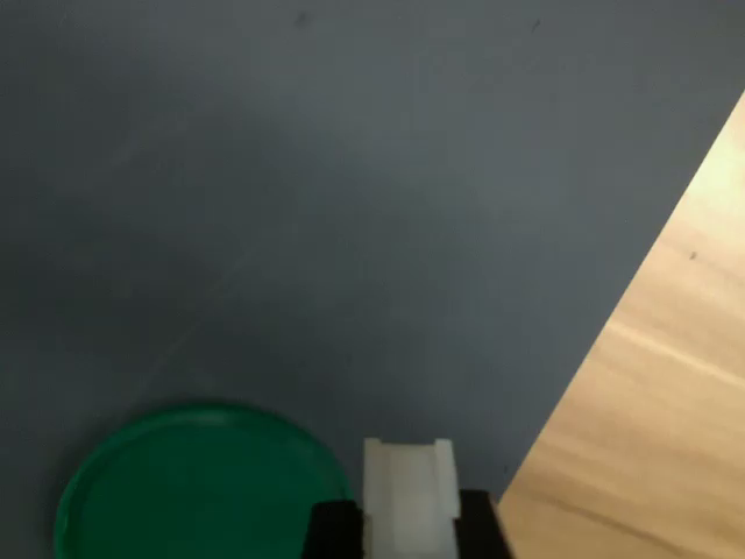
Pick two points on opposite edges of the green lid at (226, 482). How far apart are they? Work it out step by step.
Actual size: about 7.9 cm
Opposite edges: (69, 482), (346, 482)
Size in pixels = 346 - 69 = 277 px
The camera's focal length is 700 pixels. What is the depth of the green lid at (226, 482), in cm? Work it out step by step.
Depth = focal length * actual size / size in pixels = 700 * 7.9 / 277 = 20.0 cm
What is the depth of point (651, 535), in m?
0.23
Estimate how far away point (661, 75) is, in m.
0.19
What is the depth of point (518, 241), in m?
0.20
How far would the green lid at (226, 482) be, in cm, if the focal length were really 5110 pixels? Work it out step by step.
Depth = focal length * actual size / size in pixels = 5110 * 7.9 / 277 = 145.7 cm
